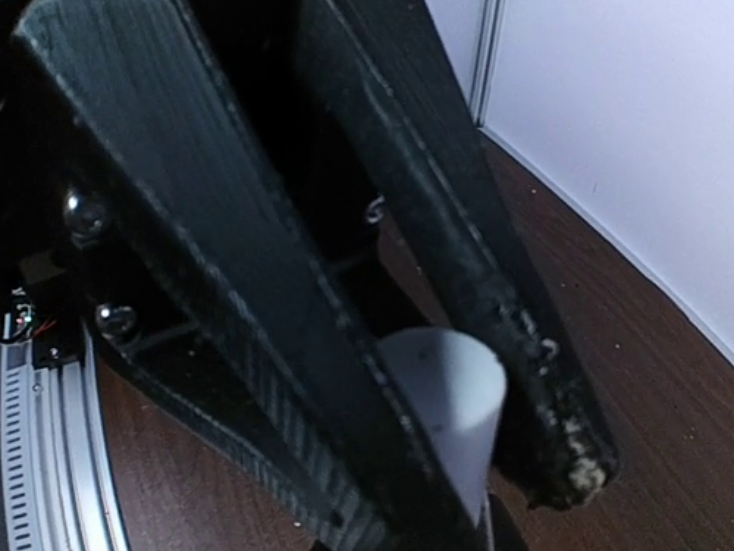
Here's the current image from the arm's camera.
which is deeper the surface at x=171, y=435 or the surface at x=630, y=81
Use a full sentence.
Out of the surface at x=171, y=435 and the surface at x=630, y=81, the one further from the camera is the surface at x=630, y=81.
Between the surface at x=630, y=81 and the surface at x=49, y=100, how far is it? Use a full sentence.
The actual distance between the surface at x=49, y=100 and the surface at x=630, y=81 is close to 72 cm.
In this photo, does the surface at x=49, y=100 lie less than 2.5 cm from the point the shot was taken from? Return a boolean.
False
Report the point-to-point distance between the surface at x=690, y=31 and the surface at x=711, y=519. Use a full sentence.
The vector from the surface at x=690, y=31 to the surface at x=711, y=519 has a length of 57 cm.
